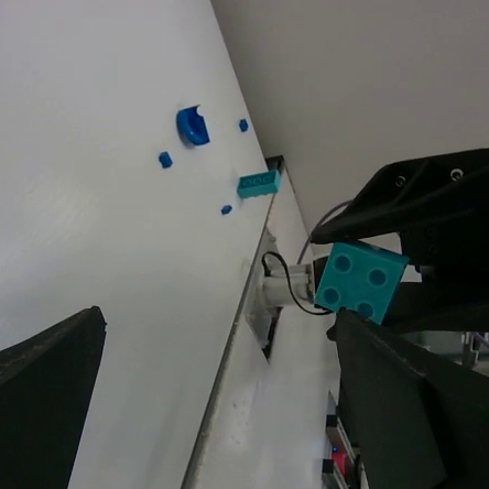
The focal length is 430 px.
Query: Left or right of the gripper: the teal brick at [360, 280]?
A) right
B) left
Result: A)
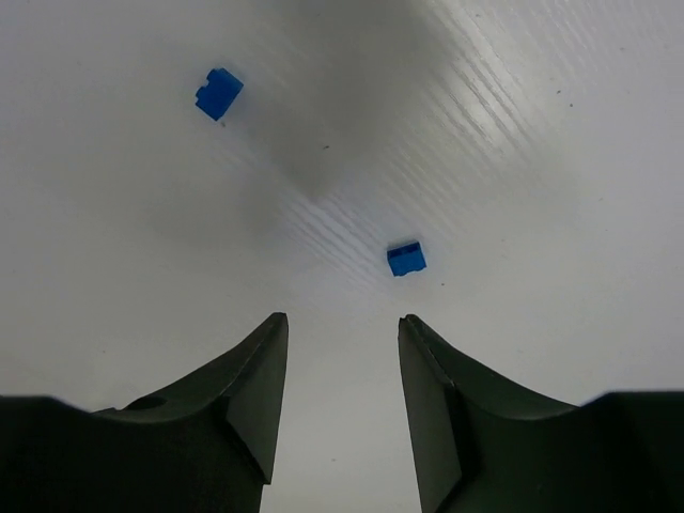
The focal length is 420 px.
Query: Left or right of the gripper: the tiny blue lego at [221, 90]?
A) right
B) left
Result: B)
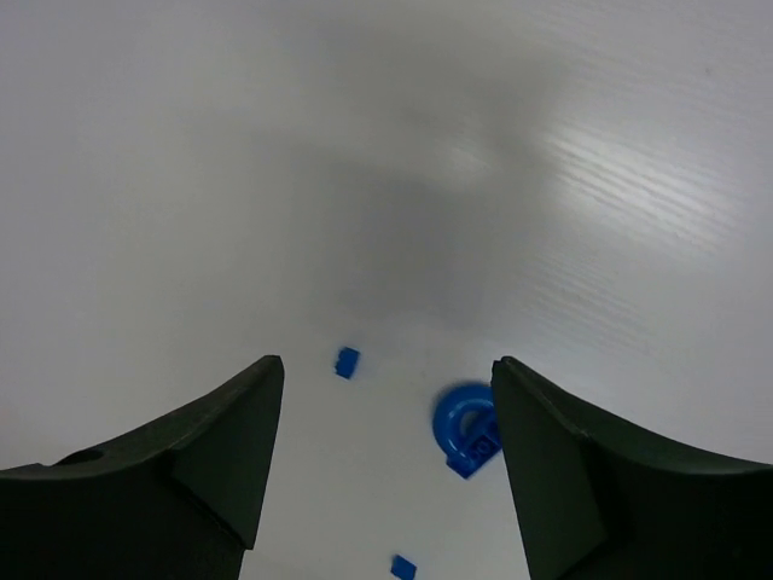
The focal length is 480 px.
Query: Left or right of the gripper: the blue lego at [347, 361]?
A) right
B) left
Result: B)
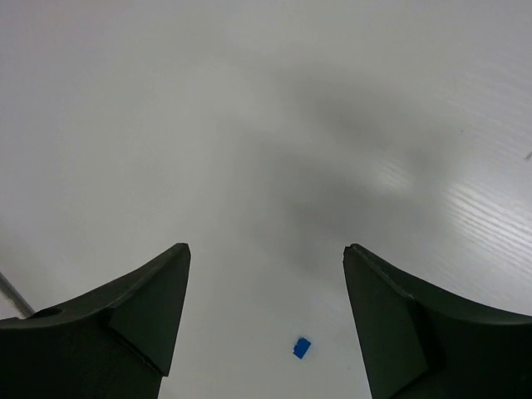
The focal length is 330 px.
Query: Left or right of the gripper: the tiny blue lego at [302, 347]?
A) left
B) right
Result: B)
